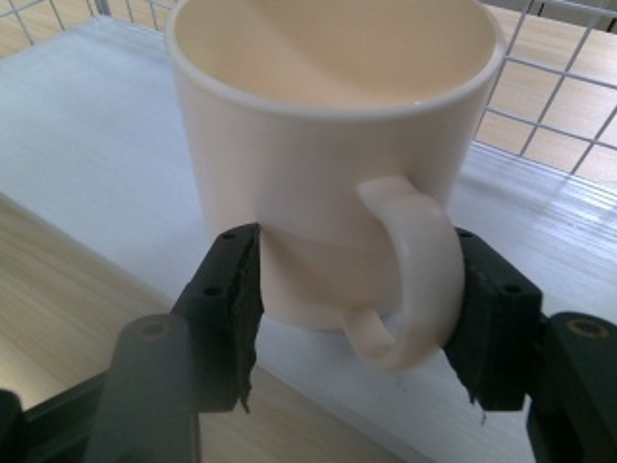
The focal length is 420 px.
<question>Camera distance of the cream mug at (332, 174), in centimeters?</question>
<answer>7.8</answer>
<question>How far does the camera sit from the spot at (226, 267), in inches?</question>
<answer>3.1</answer>
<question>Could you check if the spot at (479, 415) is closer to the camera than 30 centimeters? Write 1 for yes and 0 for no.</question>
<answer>1</answer>
